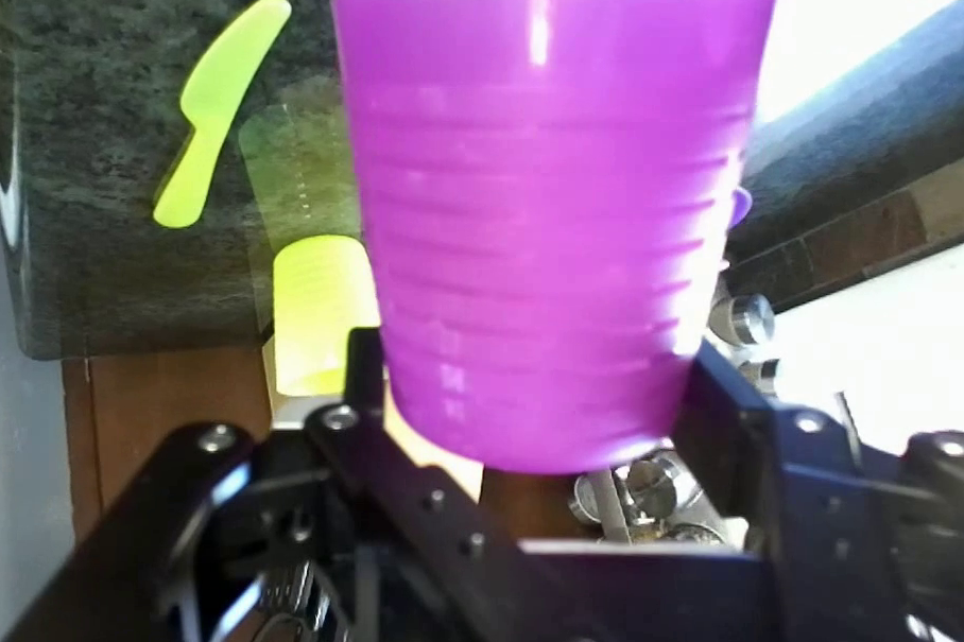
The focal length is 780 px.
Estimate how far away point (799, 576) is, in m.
0.081
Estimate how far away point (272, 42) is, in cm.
28.0
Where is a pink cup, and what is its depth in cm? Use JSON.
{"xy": [541, 198], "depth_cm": 11.3}
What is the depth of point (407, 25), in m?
0.108
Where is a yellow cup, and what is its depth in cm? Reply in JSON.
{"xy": [321, 315], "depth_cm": 44.7}
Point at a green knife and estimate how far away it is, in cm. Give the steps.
Location: (220, 115)
Endpoints: (180, 93), (233, 116)
Apparent size = sqrt((233 - 180)**2 + (116 - 93)**2) = 58 px
True size ~ 2.4 cm
Distance = focal length * true size / apparent size = 780 * 2.4 / 58 = 32.3 cm
